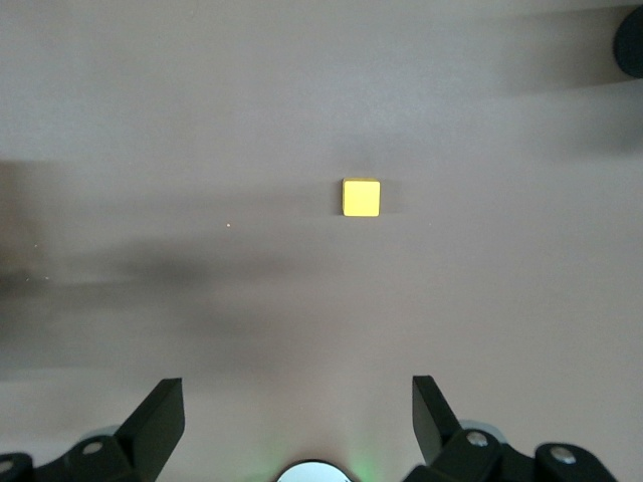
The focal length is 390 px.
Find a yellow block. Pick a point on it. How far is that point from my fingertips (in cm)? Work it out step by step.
Where the fingertips would meet: pixel (298, 384), depth ≈ 16.4 cm
Yellow block: pixel (360, 191), depth ≈ 55.0 cm
Forward = object depth − fingertip depth = 55.0 − 16.4 = 38.6 cm
Right of the fingertips ≈ 6.2 cm
Down from the fingertips ≈ -13.2 cm
Distance = √(forward² + right² + down²) = √(38.6² + 6.2² + (-13.2)²) = 41.3 cm
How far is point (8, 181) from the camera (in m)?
0.59
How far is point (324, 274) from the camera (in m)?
0.63
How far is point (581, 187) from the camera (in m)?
0.59
